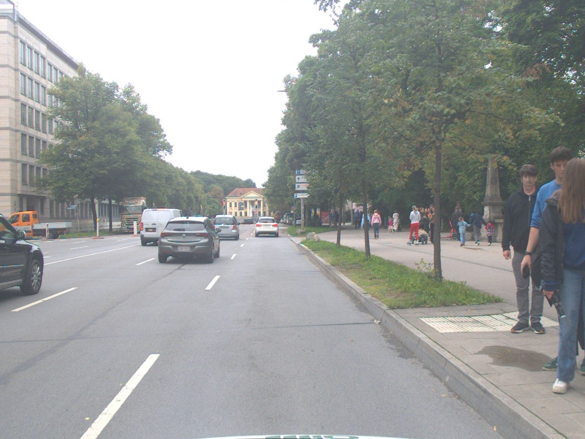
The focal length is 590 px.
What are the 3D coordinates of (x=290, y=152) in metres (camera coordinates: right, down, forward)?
(-0.18, -6.10, 55.98)

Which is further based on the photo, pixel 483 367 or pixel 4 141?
pixel 4 141

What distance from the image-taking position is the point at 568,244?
4482mm

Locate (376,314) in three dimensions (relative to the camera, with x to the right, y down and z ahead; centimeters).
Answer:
(130, 140, 919)

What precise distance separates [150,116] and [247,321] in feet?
230

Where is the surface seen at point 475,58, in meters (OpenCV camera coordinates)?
(2.69, -2.26, 8.73)

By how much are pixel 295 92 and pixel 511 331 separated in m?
47.2

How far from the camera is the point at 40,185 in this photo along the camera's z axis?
215ft

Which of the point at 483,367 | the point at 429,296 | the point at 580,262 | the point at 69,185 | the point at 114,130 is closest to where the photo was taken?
the point at 580,262

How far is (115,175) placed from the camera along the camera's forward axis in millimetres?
64064

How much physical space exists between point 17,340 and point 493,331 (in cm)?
564

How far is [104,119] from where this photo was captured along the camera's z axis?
68381 millimetres

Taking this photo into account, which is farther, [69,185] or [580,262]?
[69,185]

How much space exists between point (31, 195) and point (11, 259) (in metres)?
61.3

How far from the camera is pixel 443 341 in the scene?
6.40 meters

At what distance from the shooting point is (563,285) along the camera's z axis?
4.49 meters

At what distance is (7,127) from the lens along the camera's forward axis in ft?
193

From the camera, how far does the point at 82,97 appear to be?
59.4 m

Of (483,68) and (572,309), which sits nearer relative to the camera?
(572,309)

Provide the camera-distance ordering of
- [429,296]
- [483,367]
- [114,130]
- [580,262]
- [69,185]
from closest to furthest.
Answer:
[580,262] → [483,367] → [429,296] → [69,185] → [114,130]

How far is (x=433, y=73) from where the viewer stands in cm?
944

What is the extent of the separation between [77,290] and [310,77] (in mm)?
8657

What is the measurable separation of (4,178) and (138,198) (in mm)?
13357
